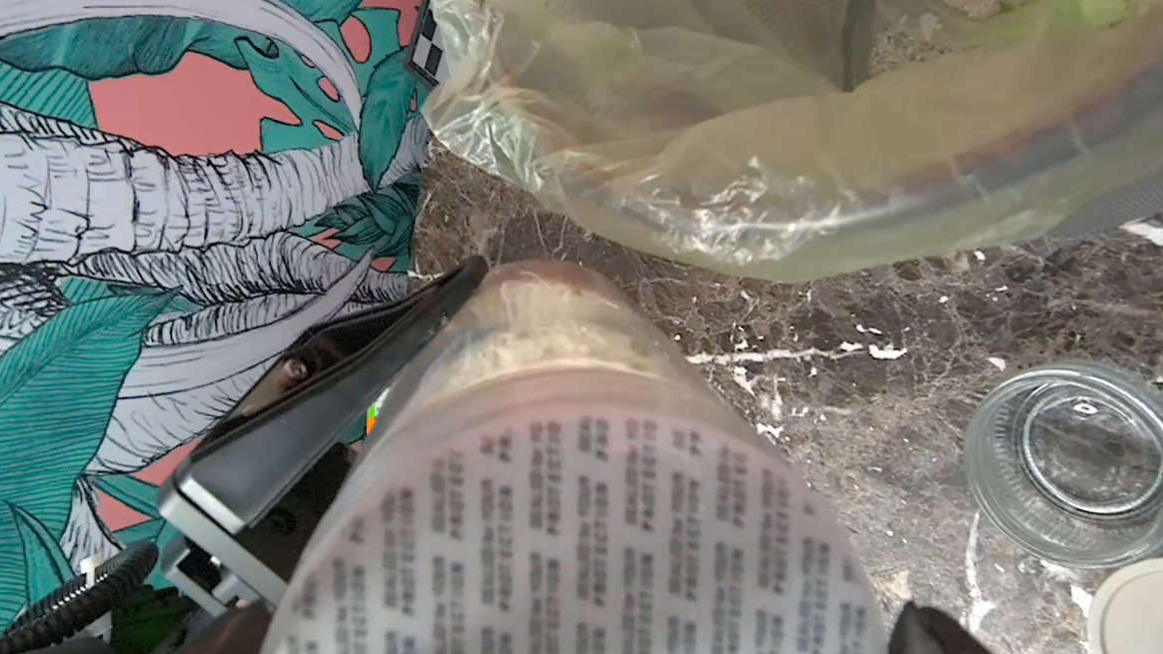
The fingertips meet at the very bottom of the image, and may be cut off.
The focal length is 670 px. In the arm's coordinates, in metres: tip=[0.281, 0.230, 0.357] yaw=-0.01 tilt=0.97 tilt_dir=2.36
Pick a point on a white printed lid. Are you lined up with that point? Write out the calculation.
White printed lid: at (579, 624)
Going straight down, the gripper lands at: (577, 639)
Offset right in the image ≈ 0.011 m
Offset up in the image ≈ 0.007 m
Image right, in the arm's axes = (cos(yaw), sin(yaw)) = (cos(-0.01), sin(-0.01)) = (1.000, -0.010)
Image up, in the arm's axes = (-sin(yaw), cos(yaw)) = (0.010, 1.000)
Move = offset right × image right + offset up × image up = 0.011 × (1.000, -0.010) + 0.007 × (0.010, 1.000) = (0.011, 0.007) m
New position = tip + move = (0.281, 0.230) + (0.011, 0.007) = (0.292, 0.237) m
Length of the move = √(0.011² + 0.007²) = 0.013 m
Lined up (within 0.02 m)? 0.013 < 0.02, so yes
